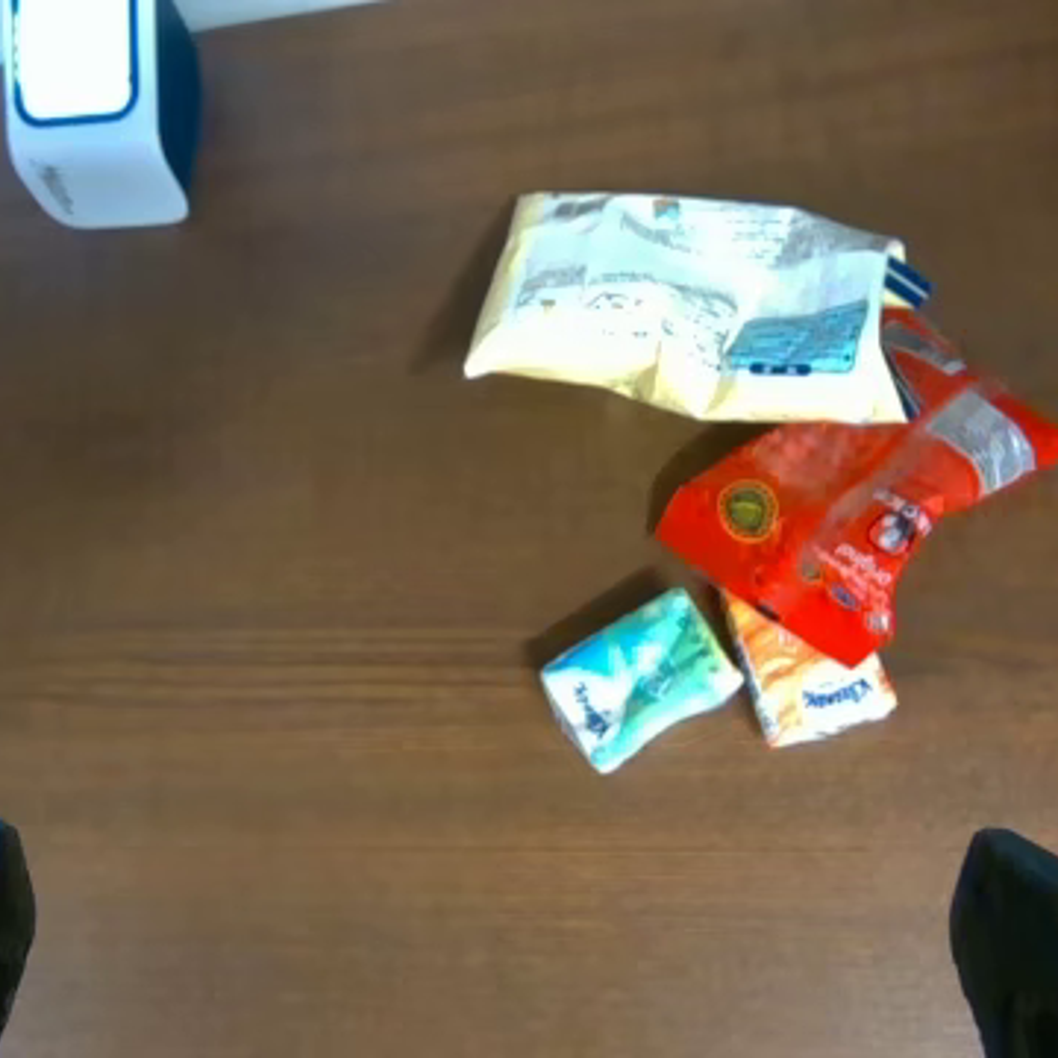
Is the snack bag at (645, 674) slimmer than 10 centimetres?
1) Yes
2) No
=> 1
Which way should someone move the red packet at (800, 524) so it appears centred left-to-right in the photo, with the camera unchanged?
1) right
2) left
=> 2
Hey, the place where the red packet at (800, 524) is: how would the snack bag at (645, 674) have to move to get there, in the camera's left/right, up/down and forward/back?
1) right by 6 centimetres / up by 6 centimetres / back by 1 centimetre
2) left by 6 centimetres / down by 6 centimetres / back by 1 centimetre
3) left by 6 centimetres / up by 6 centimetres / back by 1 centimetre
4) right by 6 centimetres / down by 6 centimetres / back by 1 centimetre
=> 1
